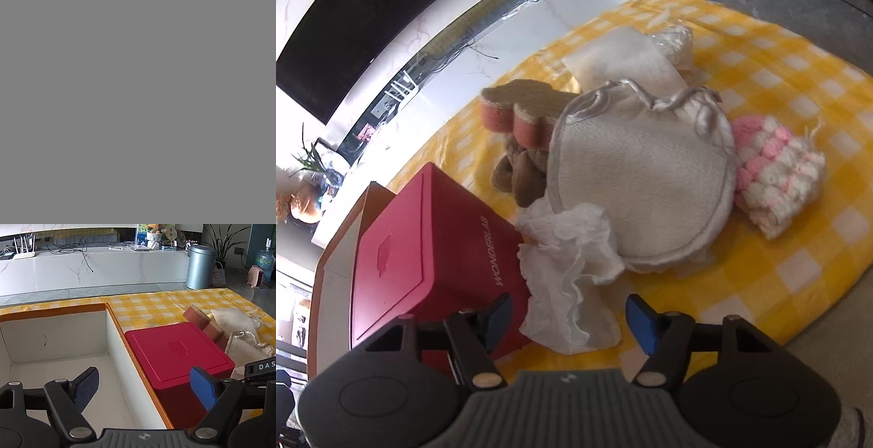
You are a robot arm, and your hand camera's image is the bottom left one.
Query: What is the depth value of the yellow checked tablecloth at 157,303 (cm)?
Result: 65.2 cm
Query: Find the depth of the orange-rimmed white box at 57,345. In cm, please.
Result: 38.8 cm
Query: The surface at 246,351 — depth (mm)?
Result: 376 mm
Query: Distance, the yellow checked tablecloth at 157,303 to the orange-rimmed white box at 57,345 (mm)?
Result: 362 mm
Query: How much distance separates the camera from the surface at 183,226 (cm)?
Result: 196.2 cm
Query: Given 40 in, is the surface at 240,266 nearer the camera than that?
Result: no
